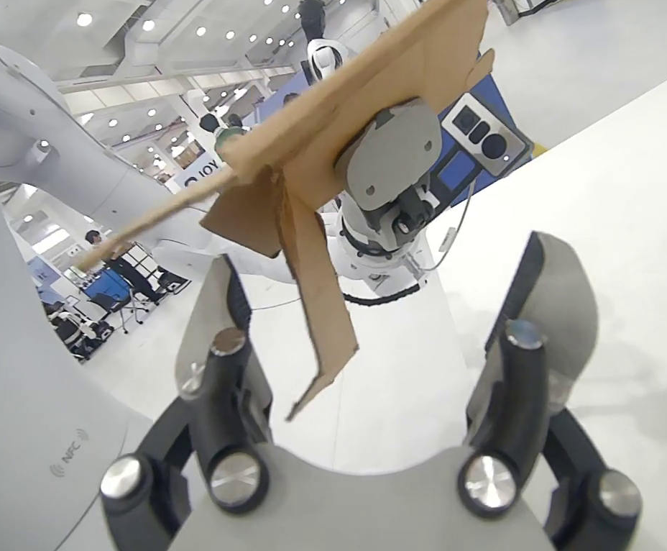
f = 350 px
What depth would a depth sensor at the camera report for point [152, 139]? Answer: 6.34 meters
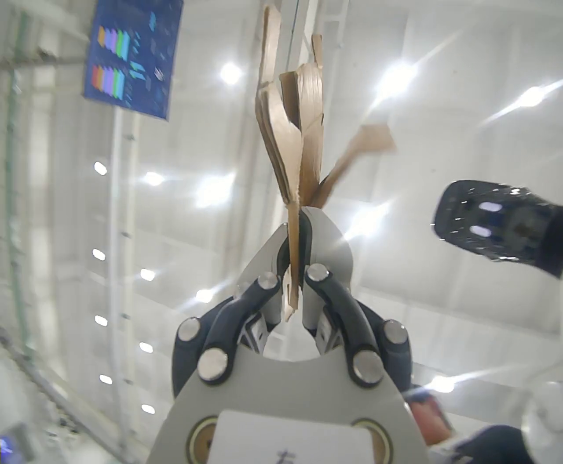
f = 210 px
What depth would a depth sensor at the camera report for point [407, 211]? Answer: 3.50 meters
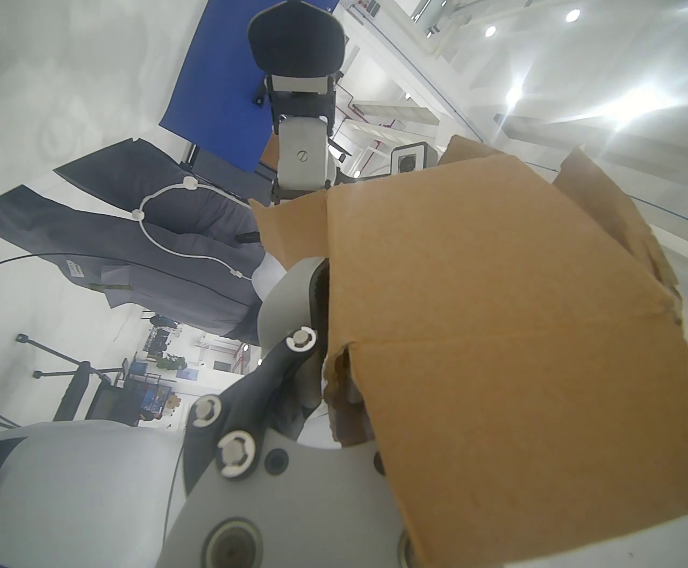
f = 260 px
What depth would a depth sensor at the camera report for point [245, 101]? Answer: 0.51 meters
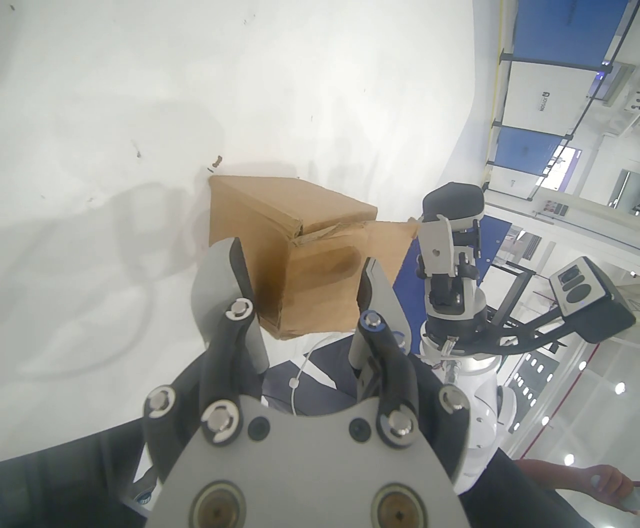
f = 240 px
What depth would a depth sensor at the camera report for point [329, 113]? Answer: 0.20 meters
